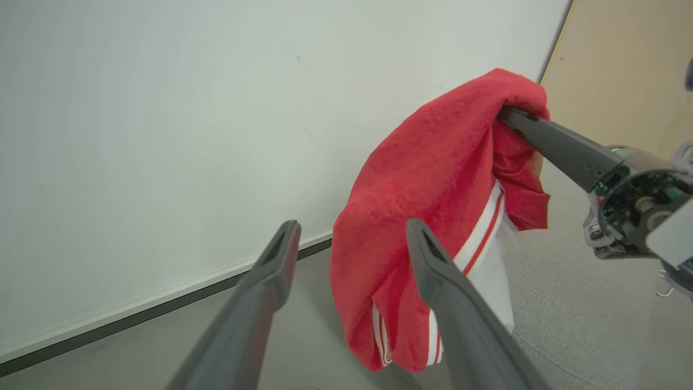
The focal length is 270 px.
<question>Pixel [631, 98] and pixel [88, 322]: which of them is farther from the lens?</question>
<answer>It would be pixel [631, 98].</answer>
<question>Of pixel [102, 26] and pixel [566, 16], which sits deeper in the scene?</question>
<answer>Pixel [566, 16], it's more distant.</answer>
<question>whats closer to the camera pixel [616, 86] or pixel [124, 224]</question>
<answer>Pixel [124, 224] is closest.</answer>
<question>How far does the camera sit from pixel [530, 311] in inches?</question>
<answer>It's about 15.3in away.</answer>
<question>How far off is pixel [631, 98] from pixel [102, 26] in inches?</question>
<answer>roughly 71.8in</answer>
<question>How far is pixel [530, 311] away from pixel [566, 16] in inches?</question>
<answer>It's about 63.4in.</answer>
